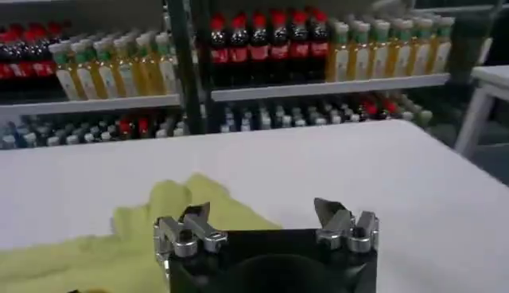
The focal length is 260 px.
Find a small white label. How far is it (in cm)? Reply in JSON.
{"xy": [83, 73], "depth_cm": 92.7}
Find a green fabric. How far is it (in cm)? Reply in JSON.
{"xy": [108, 263], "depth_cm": 25.9}
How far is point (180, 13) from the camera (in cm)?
76.4
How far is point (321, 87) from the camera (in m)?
0.961
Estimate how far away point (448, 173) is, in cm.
36.6
